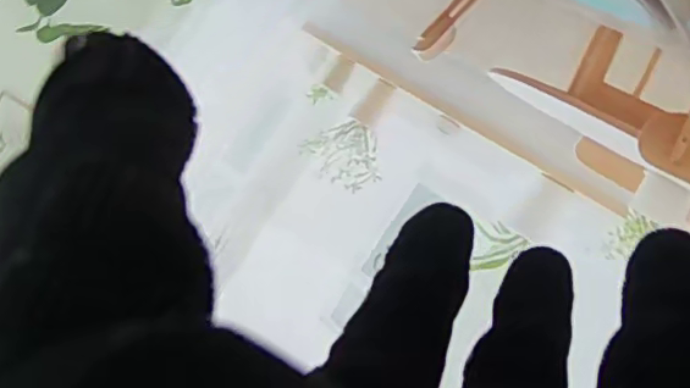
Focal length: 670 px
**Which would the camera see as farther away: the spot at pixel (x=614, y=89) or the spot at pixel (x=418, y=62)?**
the spot at pixel (x=418, y=62)

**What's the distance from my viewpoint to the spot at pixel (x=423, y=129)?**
around 647mm

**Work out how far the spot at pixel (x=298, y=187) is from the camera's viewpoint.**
around 709mm

